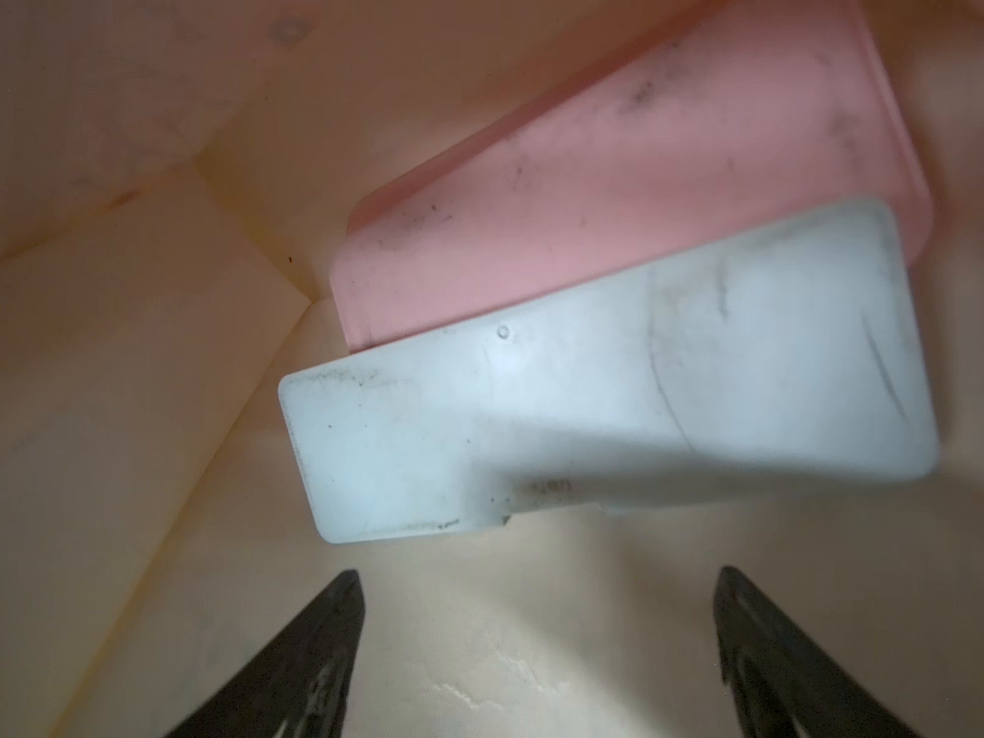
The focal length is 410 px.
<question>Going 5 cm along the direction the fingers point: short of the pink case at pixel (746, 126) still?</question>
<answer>yes</answer>
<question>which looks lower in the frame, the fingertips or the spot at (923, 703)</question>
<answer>In the frame, the spot at (923, 703) appears lower than the fingertips.</answer>
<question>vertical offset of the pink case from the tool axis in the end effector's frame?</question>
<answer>Approximately 9.1 cm up.</answer>
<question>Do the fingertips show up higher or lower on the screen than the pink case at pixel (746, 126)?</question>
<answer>In the 2D image, the fingertips appear lower than the pink case at pixel (746, 126).</answer>
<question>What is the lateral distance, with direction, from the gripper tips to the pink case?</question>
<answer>Just about 6.5 cm right.</answer>
